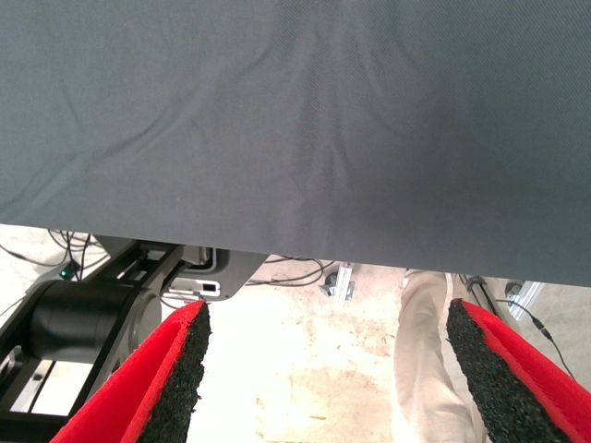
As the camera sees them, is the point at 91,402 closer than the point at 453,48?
Yes

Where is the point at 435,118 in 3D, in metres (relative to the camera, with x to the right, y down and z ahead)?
(0.078, -0.062, 0.201)

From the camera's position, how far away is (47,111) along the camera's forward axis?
20.9 centimetres

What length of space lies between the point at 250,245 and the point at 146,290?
0.368 metres

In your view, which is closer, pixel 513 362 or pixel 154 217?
pixel 513 362

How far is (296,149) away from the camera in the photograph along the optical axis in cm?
21.6

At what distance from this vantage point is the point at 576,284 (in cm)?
25.9

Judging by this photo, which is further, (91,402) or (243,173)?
(243,173)

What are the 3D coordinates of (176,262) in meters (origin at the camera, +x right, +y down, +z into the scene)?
(-0.265, 0.075, 0.784)

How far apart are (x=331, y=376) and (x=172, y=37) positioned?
1.678 meters

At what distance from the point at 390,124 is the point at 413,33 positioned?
4.7cm

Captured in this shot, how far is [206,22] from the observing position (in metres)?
0.181

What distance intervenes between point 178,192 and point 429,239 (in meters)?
0.173

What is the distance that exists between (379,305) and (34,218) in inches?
51.30

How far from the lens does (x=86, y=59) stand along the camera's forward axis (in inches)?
7.57

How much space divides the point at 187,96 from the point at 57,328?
1.492 feet

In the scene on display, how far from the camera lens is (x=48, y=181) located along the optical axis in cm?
23.4

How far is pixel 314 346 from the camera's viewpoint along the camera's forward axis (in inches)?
60.96

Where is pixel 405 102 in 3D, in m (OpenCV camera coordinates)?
(0.060, -0.070, 0.197)

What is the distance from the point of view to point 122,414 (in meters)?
0.061

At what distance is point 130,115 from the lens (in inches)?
8.21

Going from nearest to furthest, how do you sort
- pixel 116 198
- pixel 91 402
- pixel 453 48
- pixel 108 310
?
pixel 91 402 → pixel 453 48 → pixel 116 198 → pixel 108 310

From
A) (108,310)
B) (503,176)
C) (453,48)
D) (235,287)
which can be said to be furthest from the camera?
(235,287)
